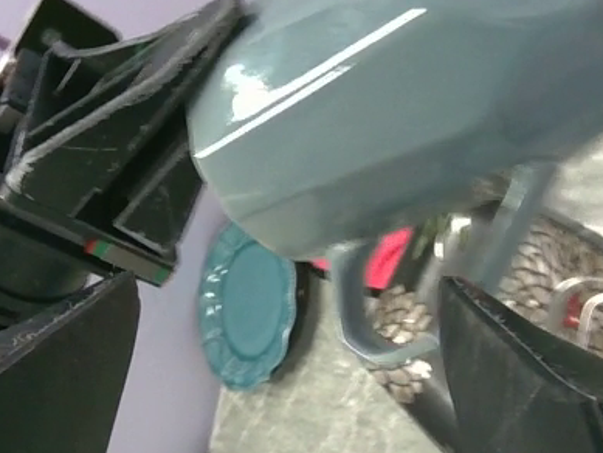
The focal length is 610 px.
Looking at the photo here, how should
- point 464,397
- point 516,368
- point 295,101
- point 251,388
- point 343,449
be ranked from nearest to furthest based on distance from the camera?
point 516,368 < point 464,397 < point 295,101 < point 343,449 < point 251,388

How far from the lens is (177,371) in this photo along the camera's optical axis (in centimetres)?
79.7

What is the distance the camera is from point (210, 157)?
0.546ft

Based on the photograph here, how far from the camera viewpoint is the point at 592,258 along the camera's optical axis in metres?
0.398

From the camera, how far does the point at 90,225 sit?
190mm

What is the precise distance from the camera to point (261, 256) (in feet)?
2.339

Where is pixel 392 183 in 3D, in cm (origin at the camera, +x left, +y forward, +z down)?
(-2.2, 14.9, -1.0)

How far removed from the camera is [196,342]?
80.6 cm

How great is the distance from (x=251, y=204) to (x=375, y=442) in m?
0.449

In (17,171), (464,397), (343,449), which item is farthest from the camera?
(343,449)

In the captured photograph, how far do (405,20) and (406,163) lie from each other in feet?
0.107

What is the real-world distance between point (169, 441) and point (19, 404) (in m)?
0.772

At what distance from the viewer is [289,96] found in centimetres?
14.9

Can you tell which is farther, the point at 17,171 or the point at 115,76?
the point at 115,76

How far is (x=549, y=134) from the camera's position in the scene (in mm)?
132

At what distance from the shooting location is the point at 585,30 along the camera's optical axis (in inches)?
4.59

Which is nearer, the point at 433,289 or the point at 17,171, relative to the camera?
the point at 17,171

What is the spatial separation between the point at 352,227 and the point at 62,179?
8.6cm

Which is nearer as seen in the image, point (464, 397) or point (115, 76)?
point (464, 397)

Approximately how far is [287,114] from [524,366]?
8.5 centimetres

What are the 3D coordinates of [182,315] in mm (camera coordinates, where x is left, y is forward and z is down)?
(153, 788, 114)

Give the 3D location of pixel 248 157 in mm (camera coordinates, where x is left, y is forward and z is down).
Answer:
(14, 160, -18)

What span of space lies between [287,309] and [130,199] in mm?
474
